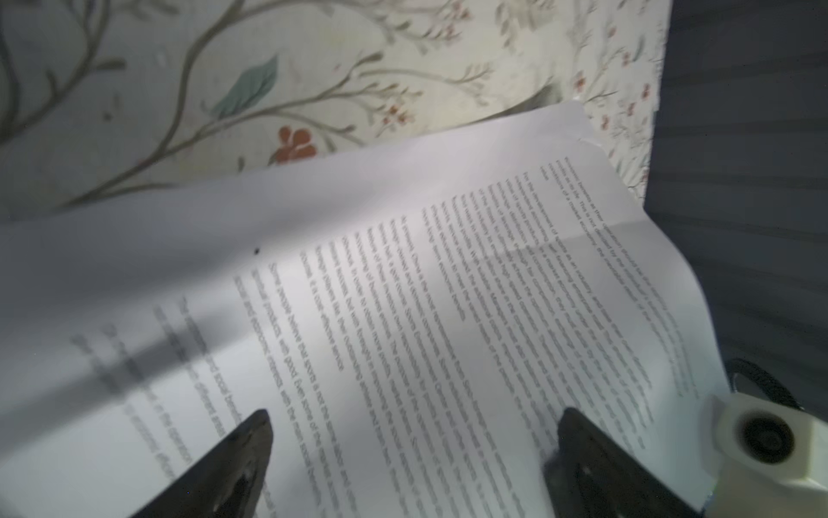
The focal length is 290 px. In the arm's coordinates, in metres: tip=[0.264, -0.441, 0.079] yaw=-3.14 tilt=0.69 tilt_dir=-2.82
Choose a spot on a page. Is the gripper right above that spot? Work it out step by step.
Page: pixel (421, 292)
Spot straight below the gripper: (343, 355)
Gap right in the image ≈ 0.041 m
Gap up in the image ≈ 0.021 m
Image right, in the arm's axes = (cos(yaw), sin(yaw)) = (cos(-3.14), sin(-3.14)) = (-1.000, -0.002)
Image up, in the arm's axes = (-sin(yaw), cos(yaw)) = (0.002, -1.000)
Move = gap right × image right + gap up × image up = 0.041 × (-1.000, -0.002) + 0.021 × (0.002, -1.000) = (-0.041, -0.021) m
Target = tip + move = (0.264, -0.441) + (-0.041, -0.021) = (0.223, -0.462) m
Distance to move = √((-0.041)² + (-0.021)²) = 0.046 m
Lined up (within 0.02 m)? 0.046 ≥ 0.02, so no
